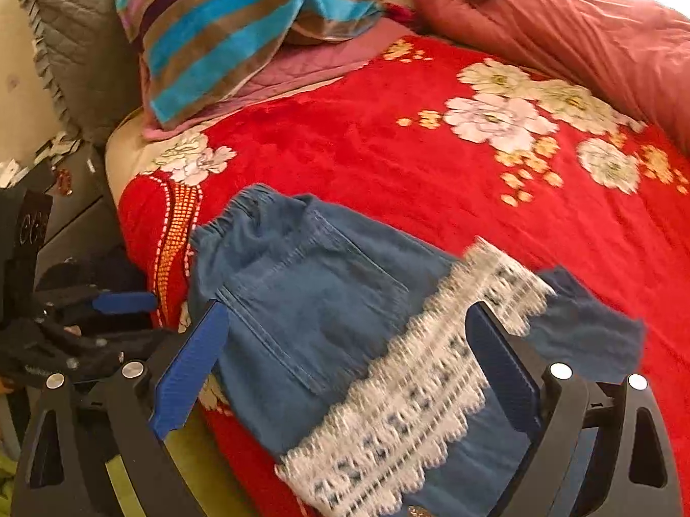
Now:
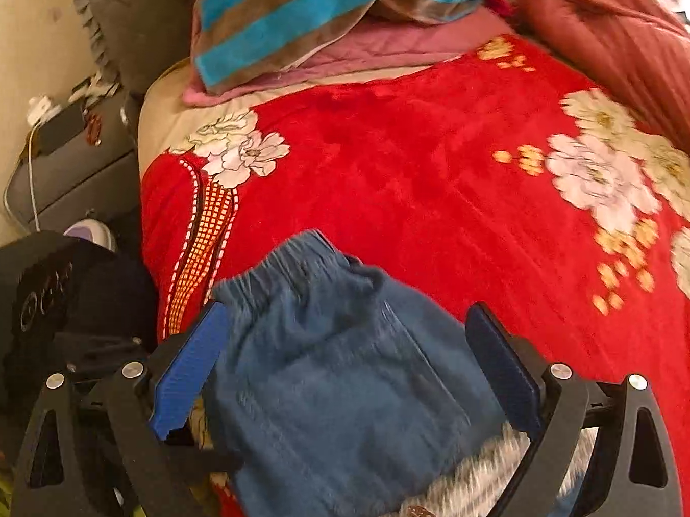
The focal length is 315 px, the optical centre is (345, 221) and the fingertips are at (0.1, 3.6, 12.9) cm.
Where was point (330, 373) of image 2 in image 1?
[284, 267]
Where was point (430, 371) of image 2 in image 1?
[364, 257]
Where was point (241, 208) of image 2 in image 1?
[205, 196]
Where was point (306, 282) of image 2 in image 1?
[256, 208]
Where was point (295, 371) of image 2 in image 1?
[257, 267]
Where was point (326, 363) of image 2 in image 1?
[279, 259]
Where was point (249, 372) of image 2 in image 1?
[223, 271]
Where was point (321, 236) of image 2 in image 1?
[265, 185]
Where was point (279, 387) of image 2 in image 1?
[247, 278]
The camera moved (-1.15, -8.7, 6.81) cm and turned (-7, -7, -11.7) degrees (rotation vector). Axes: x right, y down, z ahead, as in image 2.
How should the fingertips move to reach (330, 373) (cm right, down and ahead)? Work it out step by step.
In image 1: (284, 267)
Lens distortion: too large to triangulate
Estimated depth: about 16.2 cm
Right of the camera: about -0.9 cm
Down from the camera: about 8.6 cm
From the fingertips = (right, down, depth) - fingertips = (-0.9, 8.6, 16.2) - (0.1, 3.6, 12.9) = (-1.0, 5.0, 3.3) cm
Would the fingertips close on that exact spot? no
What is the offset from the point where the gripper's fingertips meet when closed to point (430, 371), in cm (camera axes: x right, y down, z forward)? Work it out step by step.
In image 1: (364, 257)
Lens distortion: too large to triangulate
Estimated depth: about 16.9 cm
Right of the camera: about 5.1 cm
Down from the camera: about 9.1 cm
From the fingertips = (right, down, depth) - fingertips = (5.1, 9.1, 16.9) - (0.1, 3.6, 12.9) = (5.0, 5.5, 4.0) cm
Would the fingertips close on that exact spot? no
